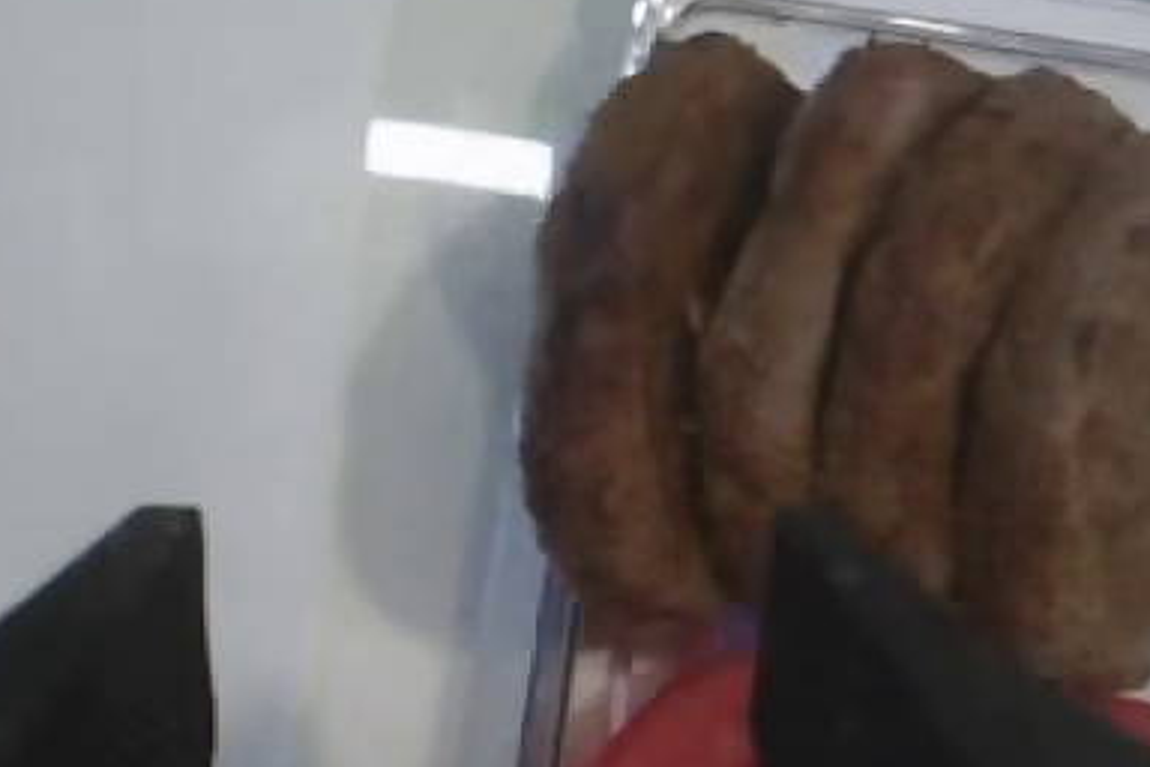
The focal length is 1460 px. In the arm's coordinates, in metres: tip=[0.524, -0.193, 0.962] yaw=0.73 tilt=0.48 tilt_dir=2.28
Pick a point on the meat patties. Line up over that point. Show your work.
Meat patties: at (908, 379)
Spot straight below the gripper: (473, 540)
Gap right in the picture ~ 0.056 m
Gap up in the picture ~ 0.025 m
Picture right, in the arm's axes = (cos(yaw), sin(yaw)) = (cos(0.73), sin(0.73)) = (0.745, 0.667)
Picture up, in the arm's axes = (-sin(yaw), cos(yaw)) = (-0.667, 0.745)
Move = gap right * picture right + gap up * picture up = 0.056 * (0.745, 0.667) + 0.025 * (-0.667, 0.745) = (0.025, 0.056) m
Target = tip + move = (0.524, -0.193) + (0.025, 0.056) = (0.549, -0.137) m
Length of the move = sqrt(0.025**2 + 0.056**2) = 0.061 m
Lined up before moving (within 0.02 m)? 0.061 >= 0.02, so no
